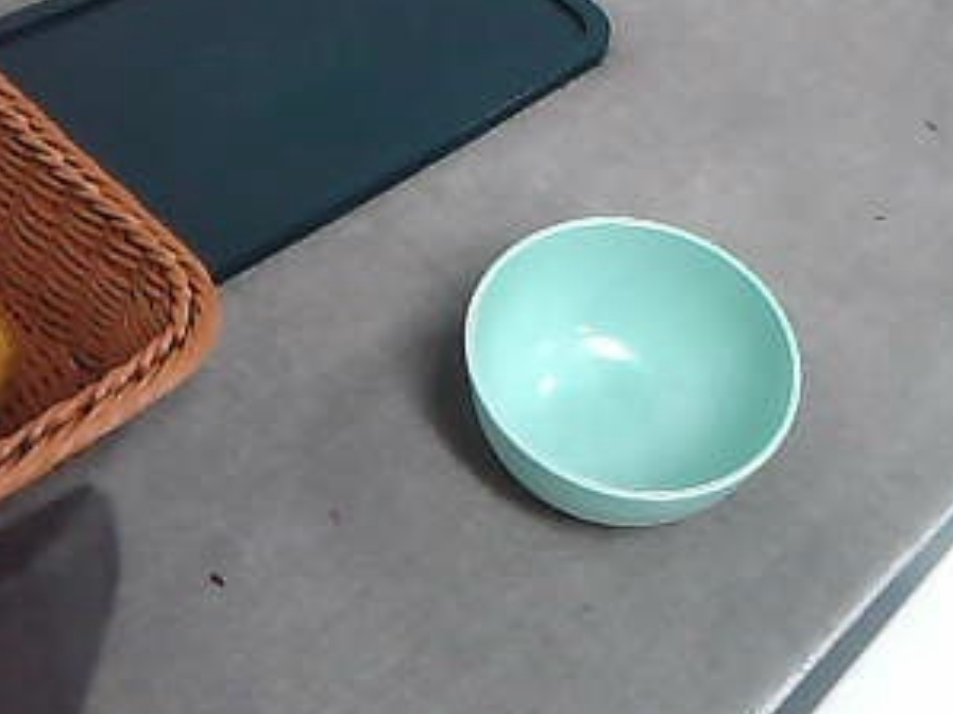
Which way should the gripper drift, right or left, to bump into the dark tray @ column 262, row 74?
left

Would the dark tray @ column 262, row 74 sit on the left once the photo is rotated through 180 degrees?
no

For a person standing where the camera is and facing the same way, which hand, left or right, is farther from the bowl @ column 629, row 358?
left

